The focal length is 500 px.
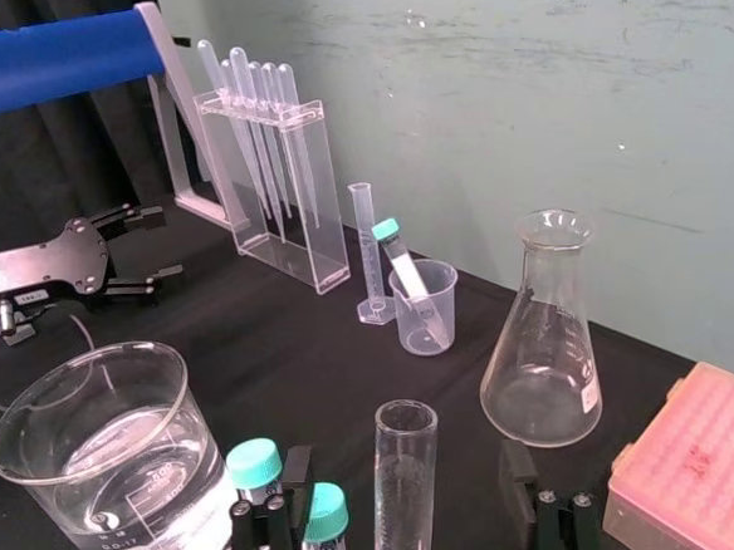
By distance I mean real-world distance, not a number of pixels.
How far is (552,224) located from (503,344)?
0.088 meters

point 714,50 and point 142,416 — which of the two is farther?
point 714,50

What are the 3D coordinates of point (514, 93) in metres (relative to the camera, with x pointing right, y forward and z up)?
(0.203, 0.678, 0.249)

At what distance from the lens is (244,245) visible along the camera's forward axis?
24.40 inches

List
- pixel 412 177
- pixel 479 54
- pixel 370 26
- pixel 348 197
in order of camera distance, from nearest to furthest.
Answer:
pixel 479 54, pixel 370 26, pixel 412 177, pixel 348 197

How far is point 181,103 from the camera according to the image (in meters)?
0.608

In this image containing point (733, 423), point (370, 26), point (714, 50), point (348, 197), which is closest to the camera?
point (733, 423)

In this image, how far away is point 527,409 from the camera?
0.324 meters

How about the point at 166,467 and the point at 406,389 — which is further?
the point at 406,389

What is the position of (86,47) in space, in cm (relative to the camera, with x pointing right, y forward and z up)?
(-30.2, 54.0, 24.5)

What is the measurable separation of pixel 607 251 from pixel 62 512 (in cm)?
67.2

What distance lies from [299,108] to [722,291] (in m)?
0.540

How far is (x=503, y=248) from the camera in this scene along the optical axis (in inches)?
32.30

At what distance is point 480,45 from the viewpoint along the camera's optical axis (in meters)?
0.683

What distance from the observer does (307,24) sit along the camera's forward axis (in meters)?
0.929

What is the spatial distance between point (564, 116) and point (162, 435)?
1.979 feet

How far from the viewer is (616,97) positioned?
0.581 meters

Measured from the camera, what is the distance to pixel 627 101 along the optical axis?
1.881 feet

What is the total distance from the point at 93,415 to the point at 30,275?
6.17 inches

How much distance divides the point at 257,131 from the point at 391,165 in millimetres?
465

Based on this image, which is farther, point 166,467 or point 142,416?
point 142,416

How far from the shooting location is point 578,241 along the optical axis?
26.9 cm

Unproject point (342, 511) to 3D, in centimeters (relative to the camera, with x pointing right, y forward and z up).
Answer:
(-0.9, 18.4, -8.9)
